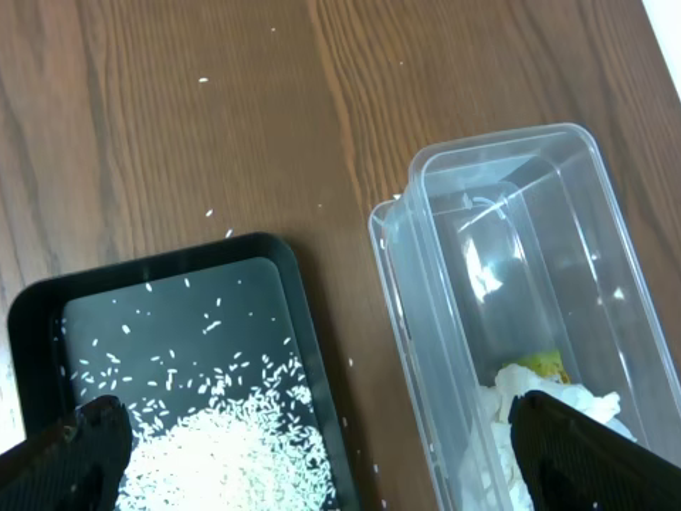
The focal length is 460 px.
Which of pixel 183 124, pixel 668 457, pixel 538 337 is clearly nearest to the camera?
pixel 668 457

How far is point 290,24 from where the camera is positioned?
396mm

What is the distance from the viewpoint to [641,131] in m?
0.454

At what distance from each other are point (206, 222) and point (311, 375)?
140 mm

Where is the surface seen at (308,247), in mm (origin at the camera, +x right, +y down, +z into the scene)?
(-26, -6, 362)

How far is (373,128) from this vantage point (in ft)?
1.294

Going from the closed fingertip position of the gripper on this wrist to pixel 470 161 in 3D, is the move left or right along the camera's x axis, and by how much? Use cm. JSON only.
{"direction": "right", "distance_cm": 9.1}

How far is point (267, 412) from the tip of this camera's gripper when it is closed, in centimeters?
25.3

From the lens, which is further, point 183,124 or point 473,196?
point 473,196

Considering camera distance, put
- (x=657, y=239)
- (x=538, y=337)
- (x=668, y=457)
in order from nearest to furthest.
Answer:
(x=668, y=457), (x=538, y=337), (x=657, y=239)

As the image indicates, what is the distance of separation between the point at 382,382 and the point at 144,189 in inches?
9.21

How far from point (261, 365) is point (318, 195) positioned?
0.460ft

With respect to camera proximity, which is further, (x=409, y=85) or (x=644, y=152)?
(x=644, y=152)

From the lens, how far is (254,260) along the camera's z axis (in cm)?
35.0

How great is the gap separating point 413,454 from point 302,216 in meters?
0.201

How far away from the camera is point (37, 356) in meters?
0.291

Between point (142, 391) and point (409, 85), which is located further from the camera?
point (409, 85)

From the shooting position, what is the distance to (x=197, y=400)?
32.2 cm

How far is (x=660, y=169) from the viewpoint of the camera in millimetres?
450

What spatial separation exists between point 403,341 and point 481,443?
4.41 inches

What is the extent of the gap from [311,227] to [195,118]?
0.128 metres

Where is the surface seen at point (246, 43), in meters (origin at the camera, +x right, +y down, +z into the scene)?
(-0.080, -0.179, 0.384)

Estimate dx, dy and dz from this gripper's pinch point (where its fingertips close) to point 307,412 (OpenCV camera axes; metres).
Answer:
(-0.019, 0.081, 0.242)

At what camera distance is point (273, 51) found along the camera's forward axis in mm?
388

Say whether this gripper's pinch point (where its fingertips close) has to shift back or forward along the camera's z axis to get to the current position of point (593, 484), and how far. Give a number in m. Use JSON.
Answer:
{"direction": "back", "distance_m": 0.027}

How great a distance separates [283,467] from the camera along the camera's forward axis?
325 millimetres

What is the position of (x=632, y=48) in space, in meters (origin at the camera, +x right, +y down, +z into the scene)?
(0.291, -0.206, 0.471)
